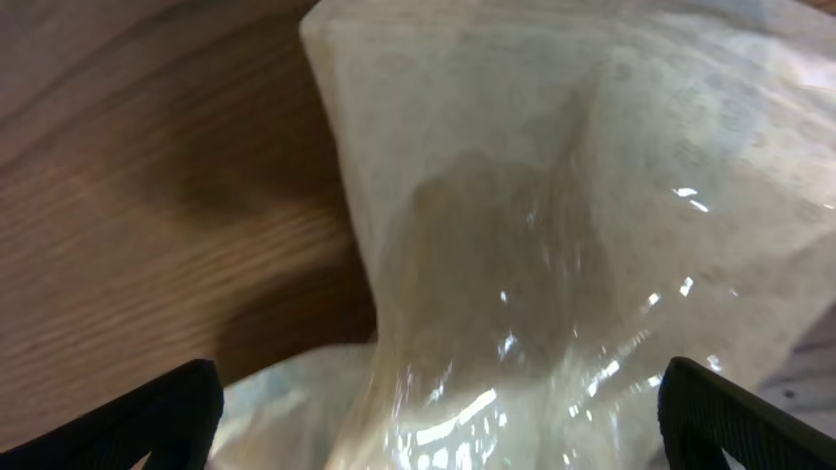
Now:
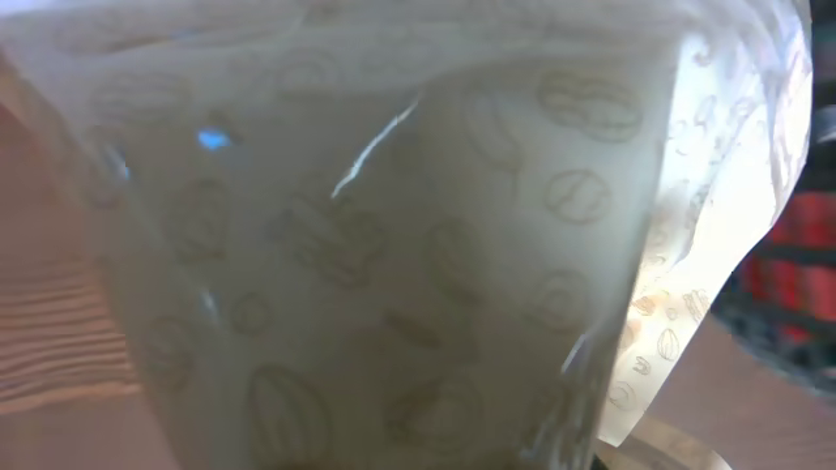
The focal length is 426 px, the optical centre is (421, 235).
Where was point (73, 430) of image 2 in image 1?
out of view
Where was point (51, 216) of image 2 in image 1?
[60, 323]
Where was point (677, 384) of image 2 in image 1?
out of view
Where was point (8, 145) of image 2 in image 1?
out of view
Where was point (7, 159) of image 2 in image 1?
out of view
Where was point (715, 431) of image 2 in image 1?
out of view
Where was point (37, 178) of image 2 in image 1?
[18, 265]
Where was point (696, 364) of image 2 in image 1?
out of view
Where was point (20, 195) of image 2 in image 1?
[5, 298]
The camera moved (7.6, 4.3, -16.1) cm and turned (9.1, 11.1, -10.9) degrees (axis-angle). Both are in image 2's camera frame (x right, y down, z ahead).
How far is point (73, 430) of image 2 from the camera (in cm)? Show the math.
Same point in image 1: out of view, so can't triangulate
Estimated depth ≈ 30.3 cm
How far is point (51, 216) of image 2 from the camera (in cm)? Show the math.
Same point in image 1: (60, 323)
Lens distortion: small
Without the rotation = (60, 323) rotated by (-9.1, -11.1, 10.9) degrees = (-154, 326)
Disparity in x = -154 - 51 = -205 px
Pixels from centre = -154 - 421 = -575 px
Depth = (focal length × move right - pixels from centre × move ahead) / disparity = (426 × 7.6 - (-575) × (-16.1)) / (-205) = (3237.6 - 9257.5) / (-205) = -6019.9 / (-205) = 29.4 cm
